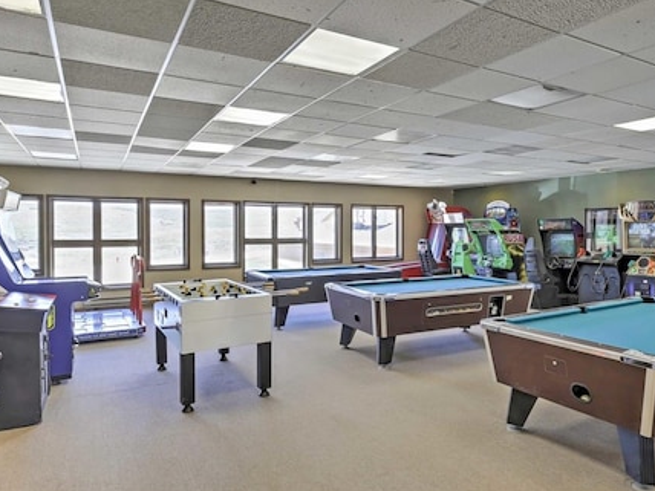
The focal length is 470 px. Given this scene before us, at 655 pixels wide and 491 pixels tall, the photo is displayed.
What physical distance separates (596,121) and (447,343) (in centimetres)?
291

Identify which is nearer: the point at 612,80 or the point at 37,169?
the point at 612,80

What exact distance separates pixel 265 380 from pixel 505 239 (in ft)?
18.5

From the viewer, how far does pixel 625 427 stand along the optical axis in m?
2.43

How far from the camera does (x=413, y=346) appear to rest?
18.0ft

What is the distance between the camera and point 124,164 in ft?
24.8

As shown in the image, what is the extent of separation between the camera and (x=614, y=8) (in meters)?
2.08

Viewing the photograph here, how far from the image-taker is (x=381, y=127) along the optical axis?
4720mm

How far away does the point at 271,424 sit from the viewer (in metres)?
3.36

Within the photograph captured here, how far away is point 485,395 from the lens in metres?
3.81

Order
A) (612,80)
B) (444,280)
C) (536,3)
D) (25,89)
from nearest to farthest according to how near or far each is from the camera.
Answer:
(536,3) < (612,80) < (25,89) < (444,280)

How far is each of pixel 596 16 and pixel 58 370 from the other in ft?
16.0

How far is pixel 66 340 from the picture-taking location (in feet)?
14.6

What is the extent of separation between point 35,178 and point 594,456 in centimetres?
852

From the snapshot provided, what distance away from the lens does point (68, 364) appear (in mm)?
4442

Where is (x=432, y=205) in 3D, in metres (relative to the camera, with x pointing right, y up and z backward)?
(2.29, 0.86, -9.98)

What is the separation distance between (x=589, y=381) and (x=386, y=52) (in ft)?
7.41

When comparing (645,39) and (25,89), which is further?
(25,89)

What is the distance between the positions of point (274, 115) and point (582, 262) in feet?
18.6

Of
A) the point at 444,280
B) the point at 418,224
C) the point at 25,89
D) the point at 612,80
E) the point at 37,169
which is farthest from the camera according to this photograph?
the point at 418,224

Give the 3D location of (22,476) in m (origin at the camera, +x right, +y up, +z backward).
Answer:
(-1.71, -1.30, -2.76)

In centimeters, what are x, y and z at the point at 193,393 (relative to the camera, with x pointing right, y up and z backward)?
(-102, -114, -366)

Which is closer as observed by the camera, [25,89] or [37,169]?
[25,89]
